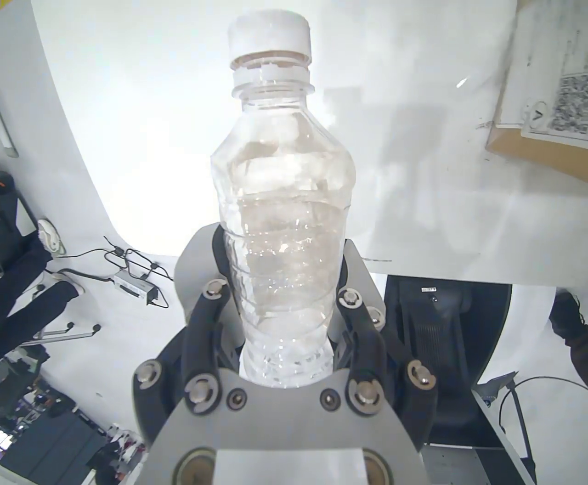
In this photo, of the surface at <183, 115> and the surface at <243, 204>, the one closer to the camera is the surface at <243, 204>.
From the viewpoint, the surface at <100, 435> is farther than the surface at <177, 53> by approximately 396.1 centimeters.
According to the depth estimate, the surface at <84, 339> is 206.9 centimeters from the camera.
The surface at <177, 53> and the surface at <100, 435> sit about 690.0 centimeters from each other.
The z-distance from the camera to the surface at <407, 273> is 23.8 centimeters.
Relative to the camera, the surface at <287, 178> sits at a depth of 7.9 centimeters.
